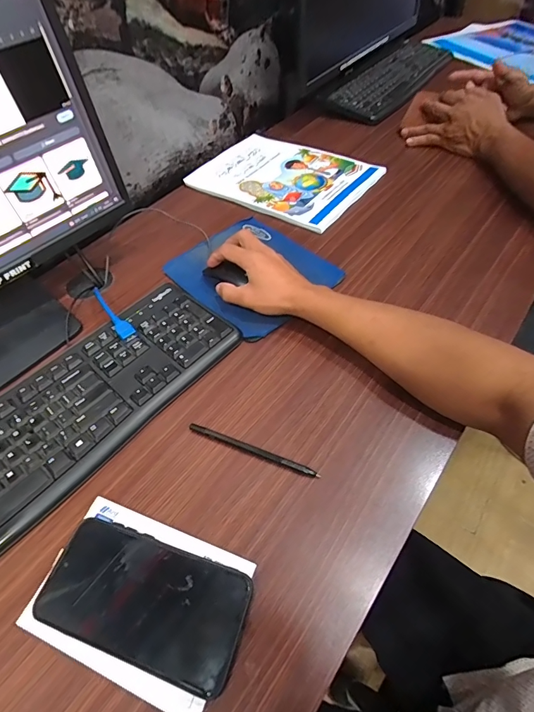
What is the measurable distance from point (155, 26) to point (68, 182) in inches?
12.83

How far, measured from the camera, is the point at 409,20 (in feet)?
3.175

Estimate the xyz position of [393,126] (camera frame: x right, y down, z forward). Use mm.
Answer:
(254, -460, 780)

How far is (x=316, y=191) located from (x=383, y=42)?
564mm

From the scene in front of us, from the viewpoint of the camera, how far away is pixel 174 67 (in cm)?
64.8

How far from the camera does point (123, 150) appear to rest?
0.644 metres

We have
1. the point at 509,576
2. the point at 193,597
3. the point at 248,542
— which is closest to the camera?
the point at 193,597

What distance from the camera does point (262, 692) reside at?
277mm

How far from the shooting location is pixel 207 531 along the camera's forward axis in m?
0.339

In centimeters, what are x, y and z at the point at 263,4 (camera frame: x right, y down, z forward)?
(-0.7, -66.4, 73.5)

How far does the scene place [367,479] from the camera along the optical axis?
14.30 inches

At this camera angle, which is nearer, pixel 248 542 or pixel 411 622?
pixel 248 542

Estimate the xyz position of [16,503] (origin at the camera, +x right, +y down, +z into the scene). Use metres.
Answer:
(-0.230, 0.136, 0.357)

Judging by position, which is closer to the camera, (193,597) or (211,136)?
(193,597)

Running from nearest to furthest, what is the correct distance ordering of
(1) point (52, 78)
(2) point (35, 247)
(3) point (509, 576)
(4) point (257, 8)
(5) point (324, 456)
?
(5) point (324, 456), (1) point (52, 78), (2) point (35, 247), (4) point (257, 8), (3) point (509, 576)

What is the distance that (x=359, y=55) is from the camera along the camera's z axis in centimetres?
84.0

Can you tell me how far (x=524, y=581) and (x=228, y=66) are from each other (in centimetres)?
132.0

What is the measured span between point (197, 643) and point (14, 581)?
167 millimetres

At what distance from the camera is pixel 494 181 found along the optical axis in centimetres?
63.5

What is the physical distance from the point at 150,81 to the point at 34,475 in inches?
23.86

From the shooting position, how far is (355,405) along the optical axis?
408 millimetres

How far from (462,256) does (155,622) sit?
0.543 meters

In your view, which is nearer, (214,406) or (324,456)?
(324,456)
